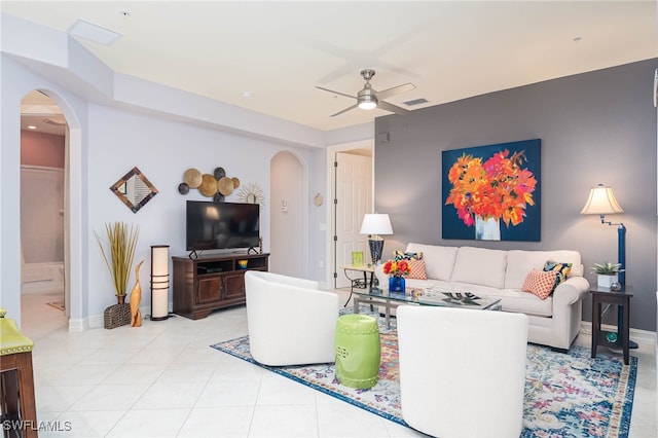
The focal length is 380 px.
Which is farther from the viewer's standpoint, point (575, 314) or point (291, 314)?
point (575, 314)

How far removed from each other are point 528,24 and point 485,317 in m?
2.50

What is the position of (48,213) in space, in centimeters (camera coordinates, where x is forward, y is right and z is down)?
(673, -490, -10)

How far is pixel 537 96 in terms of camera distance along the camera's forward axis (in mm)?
4457

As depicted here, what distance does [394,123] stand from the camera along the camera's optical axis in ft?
19.0

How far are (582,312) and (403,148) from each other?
3.03m

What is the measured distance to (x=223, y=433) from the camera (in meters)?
2.17

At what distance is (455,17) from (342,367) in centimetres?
278

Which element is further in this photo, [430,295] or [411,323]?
[430,295]

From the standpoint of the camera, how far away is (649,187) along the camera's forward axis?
3746 mm

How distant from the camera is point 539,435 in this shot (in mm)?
2148

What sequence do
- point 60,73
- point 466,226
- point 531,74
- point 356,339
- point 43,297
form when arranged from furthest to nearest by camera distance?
point 43,297 > point 466,226 > point 531,74 > point 60,73 > point 356,339

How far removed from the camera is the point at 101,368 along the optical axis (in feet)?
10.1

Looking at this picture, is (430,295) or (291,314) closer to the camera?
(291,314)

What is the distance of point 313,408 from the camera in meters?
2.45

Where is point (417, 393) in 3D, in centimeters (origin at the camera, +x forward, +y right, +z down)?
(209, 48, 94)

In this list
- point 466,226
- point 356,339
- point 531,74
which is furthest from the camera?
point 466,226

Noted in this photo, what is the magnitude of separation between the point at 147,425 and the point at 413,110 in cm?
485

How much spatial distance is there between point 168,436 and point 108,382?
1.00 meters

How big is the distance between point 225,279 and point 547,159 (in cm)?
414

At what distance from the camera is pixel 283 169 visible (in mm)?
7188

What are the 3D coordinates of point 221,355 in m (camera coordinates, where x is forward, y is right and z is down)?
(3.41, -0.95, 1.21)

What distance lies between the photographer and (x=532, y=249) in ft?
14.8
